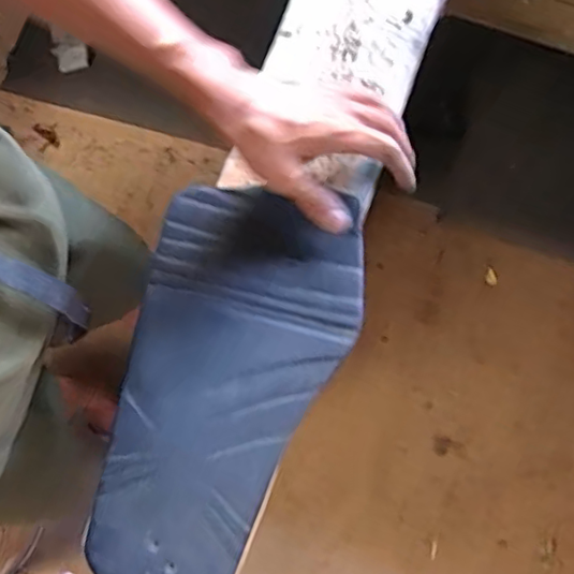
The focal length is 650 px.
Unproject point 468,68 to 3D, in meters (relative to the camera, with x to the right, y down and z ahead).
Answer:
(0.353, -0.432, 1.321)

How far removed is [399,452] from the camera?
140.0 cm

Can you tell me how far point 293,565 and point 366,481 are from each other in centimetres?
23.3

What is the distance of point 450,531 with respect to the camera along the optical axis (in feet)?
4.556

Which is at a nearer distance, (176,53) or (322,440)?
(176,53)

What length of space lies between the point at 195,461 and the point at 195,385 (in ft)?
0.185

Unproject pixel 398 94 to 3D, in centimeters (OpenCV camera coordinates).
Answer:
(9.5, -16.6, 57.4)

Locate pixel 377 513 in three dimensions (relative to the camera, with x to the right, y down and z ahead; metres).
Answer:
(0.184, 0.472, 1.380)

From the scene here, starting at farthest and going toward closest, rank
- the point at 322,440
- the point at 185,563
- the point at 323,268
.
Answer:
the point at 322,440
the point at 323,268
the point at 185,563

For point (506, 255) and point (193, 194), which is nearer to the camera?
point (193, 194)

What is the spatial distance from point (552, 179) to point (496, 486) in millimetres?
659

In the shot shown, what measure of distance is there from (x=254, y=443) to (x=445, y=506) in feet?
3.392

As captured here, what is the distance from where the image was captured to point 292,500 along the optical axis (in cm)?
135.6

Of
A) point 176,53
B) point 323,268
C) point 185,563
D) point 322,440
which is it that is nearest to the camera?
point 176,53

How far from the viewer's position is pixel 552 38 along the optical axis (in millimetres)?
707

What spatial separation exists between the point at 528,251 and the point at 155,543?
1207 millimetres

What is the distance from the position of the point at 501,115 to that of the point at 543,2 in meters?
0.736

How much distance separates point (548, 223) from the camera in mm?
1495

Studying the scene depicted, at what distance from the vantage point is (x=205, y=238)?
0.523m

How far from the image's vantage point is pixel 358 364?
140.0 centimetres

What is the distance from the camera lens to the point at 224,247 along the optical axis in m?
0.523

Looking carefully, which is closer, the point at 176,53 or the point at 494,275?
the point at 176,53

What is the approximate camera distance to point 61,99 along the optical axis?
1455mm
